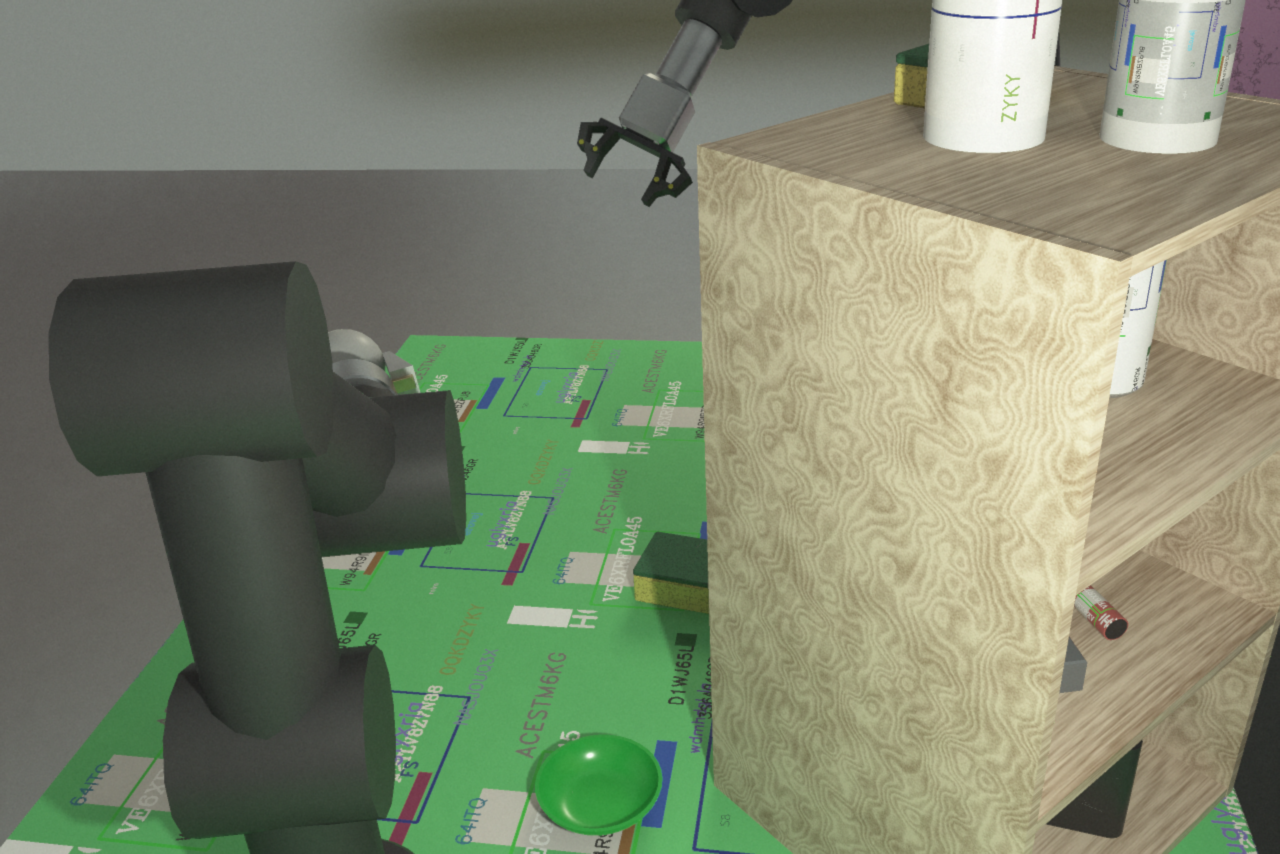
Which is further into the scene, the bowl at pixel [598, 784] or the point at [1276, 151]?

bowl at pixel [598, 784]

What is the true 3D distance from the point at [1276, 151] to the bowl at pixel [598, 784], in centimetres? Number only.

63.1

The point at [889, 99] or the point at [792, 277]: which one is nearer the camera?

point at [792, 277]

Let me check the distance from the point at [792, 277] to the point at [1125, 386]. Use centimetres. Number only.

23.3

